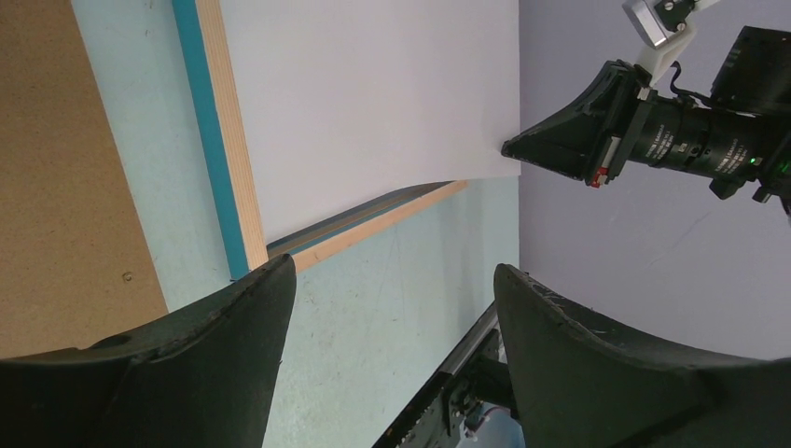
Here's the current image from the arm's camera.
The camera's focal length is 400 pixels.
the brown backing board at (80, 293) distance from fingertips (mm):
149
